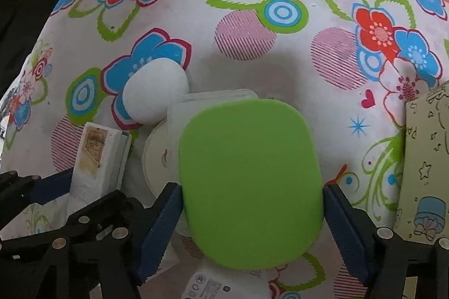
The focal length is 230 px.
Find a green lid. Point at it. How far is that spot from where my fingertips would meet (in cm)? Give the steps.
Where the fingertips would meet: pixel (254, 190), depth ≈ 12.9 cm
Green lid: pixel (250, 189), depth ≈ 11.1 cm
Forward = object depth − fingertip depth = 11.1 − 12.9 = -1.8 cm
Right of the fingertips ≈ -0.2 cm
Down from the fingertips ≈ -0.6 cm
Distance = √(forward² + right² + down²) = √((-1.8)² + (-0.2)² + (-0.6)²) = 1.9 cm
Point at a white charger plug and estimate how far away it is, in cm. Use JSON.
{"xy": [225, 296], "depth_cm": 9.4}
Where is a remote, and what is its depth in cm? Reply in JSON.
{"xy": [100, 159], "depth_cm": 13.4}
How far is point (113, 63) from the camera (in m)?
0.182
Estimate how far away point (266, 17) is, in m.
0.193
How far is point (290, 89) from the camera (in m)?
0.177
